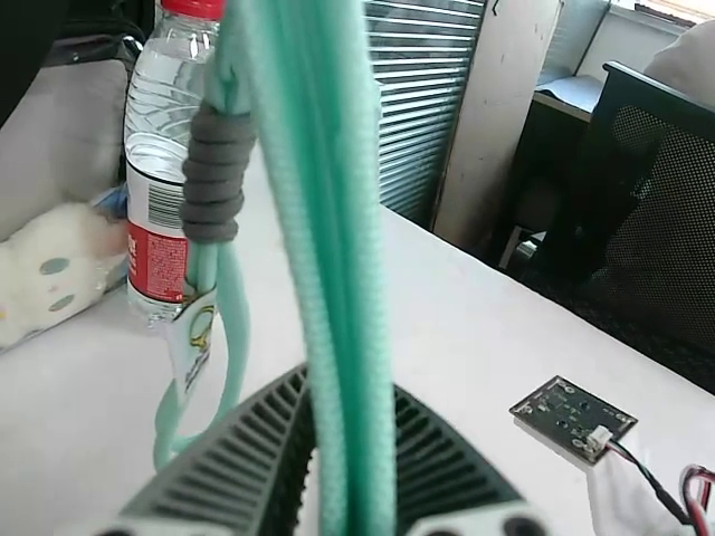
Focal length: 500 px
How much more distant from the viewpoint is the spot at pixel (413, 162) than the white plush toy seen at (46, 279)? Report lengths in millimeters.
Roughly 745 mm.
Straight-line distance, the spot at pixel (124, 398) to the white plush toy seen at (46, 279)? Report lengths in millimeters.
Roughly 82 mm.
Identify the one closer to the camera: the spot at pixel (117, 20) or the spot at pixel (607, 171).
The spot at pixel (117, 20).
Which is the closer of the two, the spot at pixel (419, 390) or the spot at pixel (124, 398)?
The spot at pixel (124, 398).
